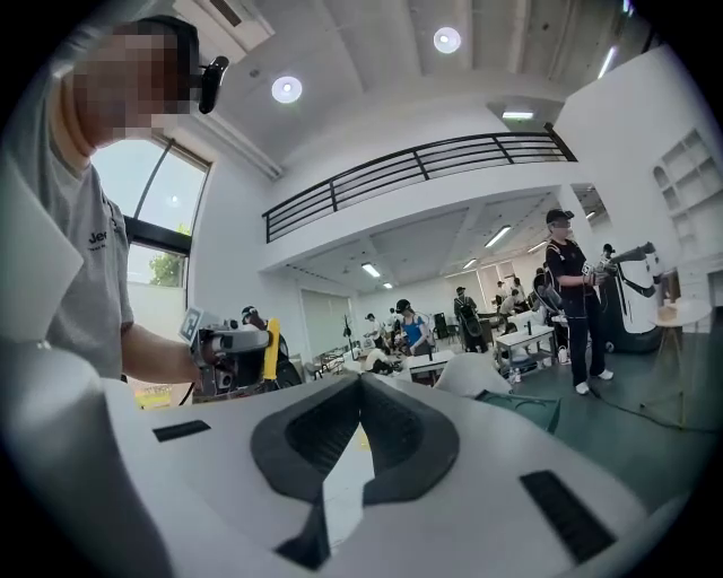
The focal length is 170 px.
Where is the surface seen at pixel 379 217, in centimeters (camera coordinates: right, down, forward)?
(22.7, -101.0, 225.3)

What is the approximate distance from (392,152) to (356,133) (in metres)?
1.04

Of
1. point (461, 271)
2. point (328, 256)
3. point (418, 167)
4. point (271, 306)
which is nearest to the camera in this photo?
point (418, 167)

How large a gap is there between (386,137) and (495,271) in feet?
16.47

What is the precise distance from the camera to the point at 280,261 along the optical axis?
274.4 cm

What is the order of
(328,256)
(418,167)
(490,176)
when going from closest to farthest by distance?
(490,176), (418,167), (328,256)

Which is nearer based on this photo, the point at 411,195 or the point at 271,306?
the point at 411,195

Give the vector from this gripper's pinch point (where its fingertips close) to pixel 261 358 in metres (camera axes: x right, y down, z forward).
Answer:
(-0.164, 0.063, 0.148)

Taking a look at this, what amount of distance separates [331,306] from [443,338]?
3716 mm

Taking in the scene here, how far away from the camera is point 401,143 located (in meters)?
2.50

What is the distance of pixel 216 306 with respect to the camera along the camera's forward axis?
1.98 meters

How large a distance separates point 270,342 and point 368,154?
3579 mm

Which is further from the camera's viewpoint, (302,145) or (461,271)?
(461,271)

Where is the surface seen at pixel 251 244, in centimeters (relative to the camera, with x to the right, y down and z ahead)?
(-206.7, -85.3, 280.0)

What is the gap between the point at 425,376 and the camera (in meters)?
2.23

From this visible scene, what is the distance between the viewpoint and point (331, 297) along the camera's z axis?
5422 mm

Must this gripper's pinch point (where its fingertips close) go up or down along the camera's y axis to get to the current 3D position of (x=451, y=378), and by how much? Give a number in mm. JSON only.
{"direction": "down", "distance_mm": 500}

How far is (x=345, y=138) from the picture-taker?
9.344ft

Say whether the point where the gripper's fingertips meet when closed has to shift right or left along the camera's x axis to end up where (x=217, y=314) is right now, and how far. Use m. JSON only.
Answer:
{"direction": "left", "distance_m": 2.028}

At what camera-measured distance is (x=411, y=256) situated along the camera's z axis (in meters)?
4.41

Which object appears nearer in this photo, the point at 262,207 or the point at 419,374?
the point at 419,374

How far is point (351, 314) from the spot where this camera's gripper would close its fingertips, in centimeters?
581.1

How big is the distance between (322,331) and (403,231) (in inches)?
128.12

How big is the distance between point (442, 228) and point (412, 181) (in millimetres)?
1204

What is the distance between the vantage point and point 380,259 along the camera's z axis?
4.23m

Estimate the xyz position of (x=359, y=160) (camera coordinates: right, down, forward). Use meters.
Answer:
(-0.051, -2.395, 2.721)

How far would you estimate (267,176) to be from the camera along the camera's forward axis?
10.784 ft
